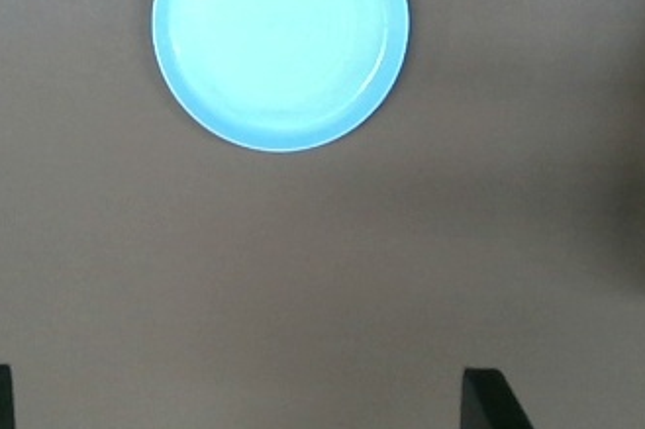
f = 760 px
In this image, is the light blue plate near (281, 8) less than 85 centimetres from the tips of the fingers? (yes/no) Yes
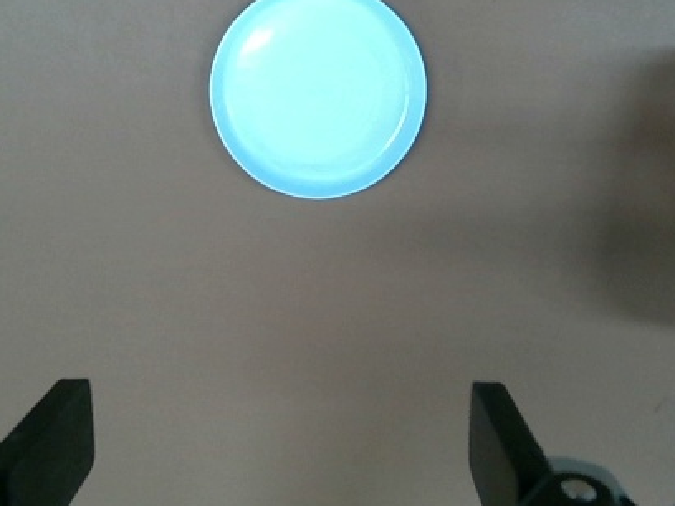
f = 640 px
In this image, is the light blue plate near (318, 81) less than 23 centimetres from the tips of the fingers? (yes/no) No
